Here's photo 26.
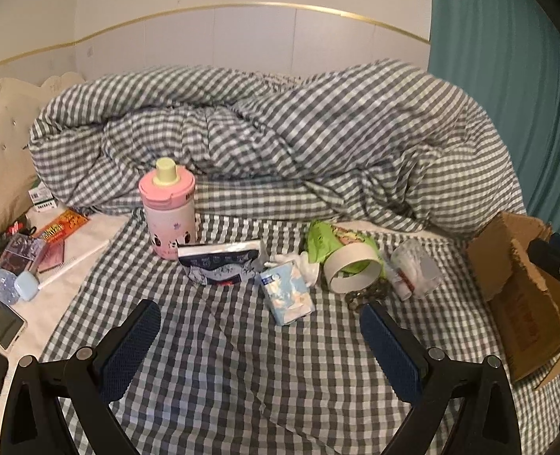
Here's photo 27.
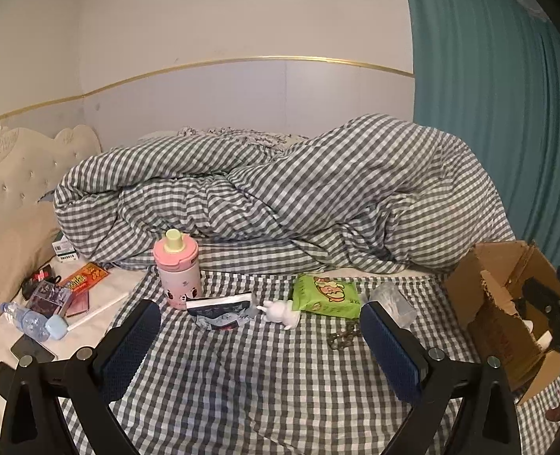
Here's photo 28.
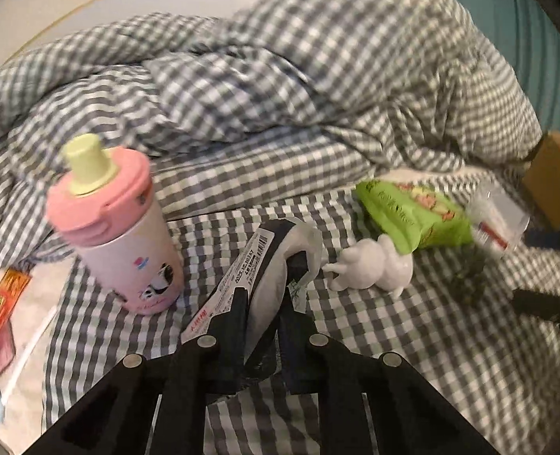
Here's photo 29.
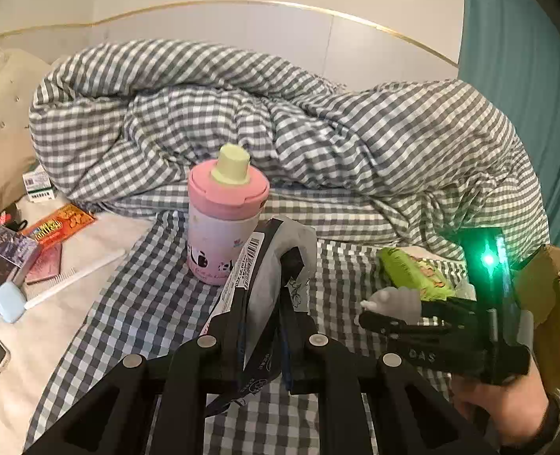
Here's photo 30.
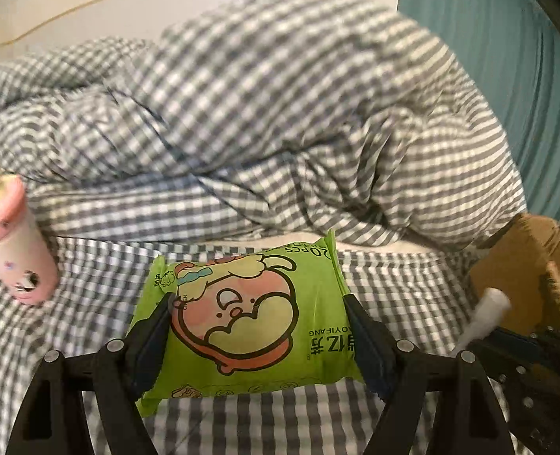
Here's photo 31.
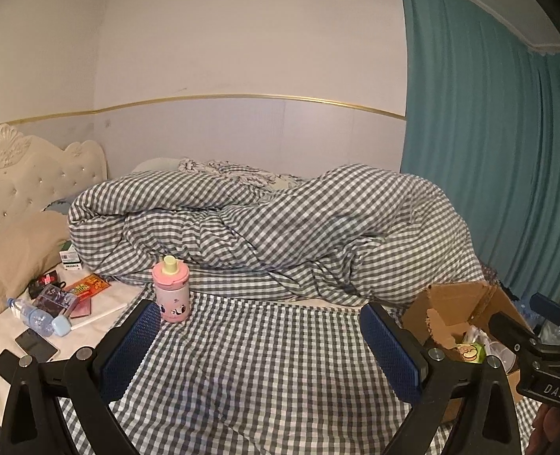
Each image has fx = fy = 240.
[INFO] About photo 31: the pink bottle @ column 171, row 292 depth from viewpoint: 47 cm
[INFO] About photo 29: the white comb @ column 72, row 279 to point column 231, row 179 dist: 25 cm
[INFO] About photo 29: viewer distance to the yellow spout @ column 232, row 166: 22 cm
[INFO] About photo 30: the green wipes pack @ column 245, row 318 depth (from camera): 9 cm
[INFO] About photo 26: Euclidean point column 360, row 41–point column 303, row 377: 133 cm
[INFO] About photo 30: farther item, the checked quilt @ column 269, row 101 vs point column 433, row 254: point column 433, row 254
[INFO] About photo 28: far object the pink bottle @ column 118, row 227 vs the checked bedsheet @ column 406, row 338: the checked bedsheet
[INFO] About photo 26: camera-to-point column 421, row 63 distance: 92 cm
